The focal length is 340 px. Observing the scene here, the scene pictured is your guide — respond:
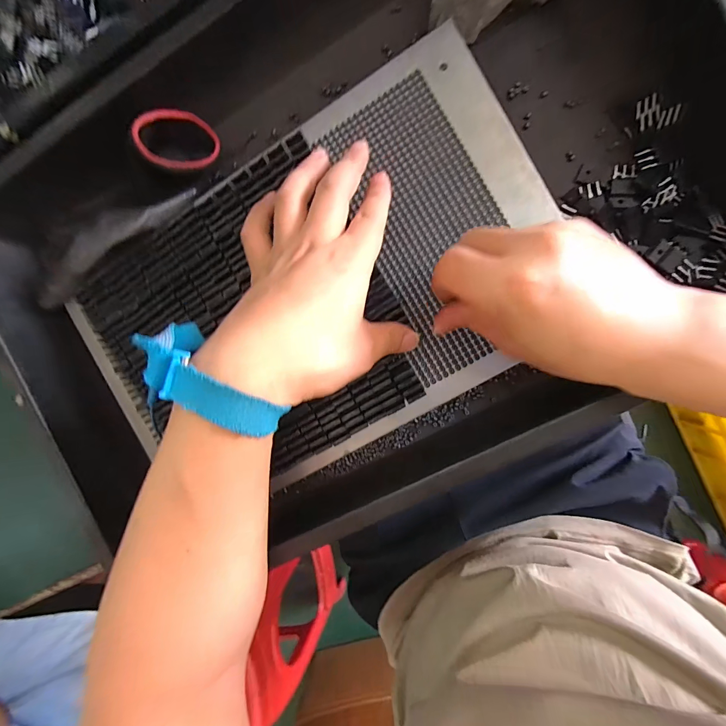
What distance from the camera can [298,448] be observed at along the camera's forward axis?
0.868 ft

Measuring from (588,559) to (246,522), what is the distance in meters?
0.311

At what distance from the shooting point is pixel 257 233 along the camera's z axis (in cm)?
21.9

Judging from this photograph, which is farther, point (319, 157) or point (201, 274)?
point (201, 274)

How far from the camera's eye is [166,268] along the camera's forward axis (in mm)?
267

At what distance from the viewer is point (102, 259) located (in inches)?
10.53

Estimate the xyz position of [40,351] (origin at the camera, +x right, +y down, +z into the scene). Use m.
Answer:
(-0.288, -0.010, 0.302)

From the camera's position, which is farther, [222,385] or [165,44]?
[165,44]

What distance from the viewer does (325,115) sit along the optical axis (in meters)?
0.267

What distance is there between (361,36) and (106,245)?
269 millimetres

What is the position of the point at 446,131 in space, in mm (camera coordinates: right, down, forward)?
(63, -175, 256)

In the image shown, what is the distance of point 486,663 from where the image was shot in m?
0.251

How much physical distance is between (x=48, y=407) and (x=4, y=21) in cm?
38.5

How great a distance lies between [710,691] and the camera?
22.0 centimetres

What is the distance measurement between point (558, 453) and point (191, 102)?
18.51 inches

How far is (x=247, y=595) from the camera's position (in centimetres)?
20.3

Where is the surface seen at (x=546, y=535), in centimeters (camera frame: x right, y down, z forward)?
(18.8, 17.7, 34.7)

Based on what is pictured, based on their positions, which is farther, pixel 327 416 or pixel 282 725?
pixel 282 725

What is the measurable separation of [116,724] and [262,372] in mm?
209

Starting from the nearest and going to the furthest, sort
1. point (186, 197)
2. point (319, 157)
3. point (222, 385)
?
1. point (222, 385)
2. point (319, 157)
3. point (186, 197)

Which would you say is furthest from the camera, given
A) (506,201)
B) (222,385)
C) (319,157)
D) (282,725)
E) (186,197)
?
(282,725)

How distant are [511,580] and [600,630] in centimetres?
6.3

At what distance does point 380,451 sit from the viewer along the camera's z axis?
0.300 meters
